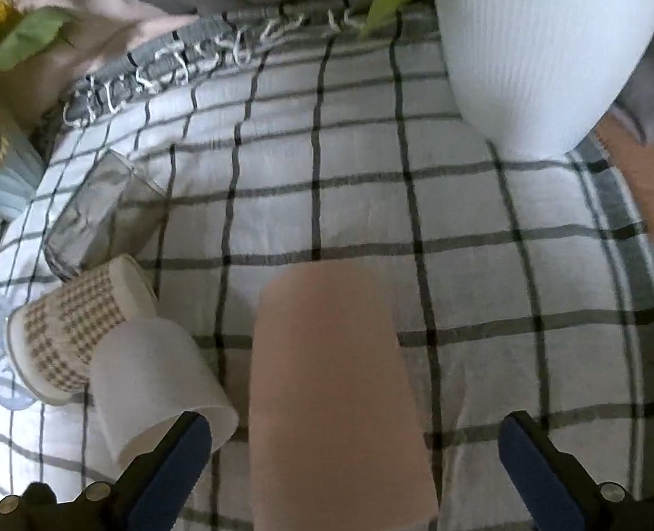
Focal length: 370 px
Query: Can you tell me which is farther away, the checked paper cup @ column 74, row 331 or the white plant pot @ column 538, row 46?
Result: checked paper cup
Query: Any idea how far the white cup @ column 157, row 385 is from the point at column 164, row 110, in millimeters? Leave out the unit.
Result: 294
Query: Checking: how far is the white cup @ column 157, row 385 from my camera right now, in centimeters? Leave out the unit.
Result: 13.8
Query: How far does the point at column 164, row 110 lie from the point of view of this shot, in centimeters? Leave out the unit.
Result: 32.4
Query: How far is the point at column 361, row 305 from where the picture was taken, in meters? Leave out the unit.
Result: 0.144
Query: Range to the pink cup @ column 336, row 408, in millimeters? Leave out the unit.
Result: 116
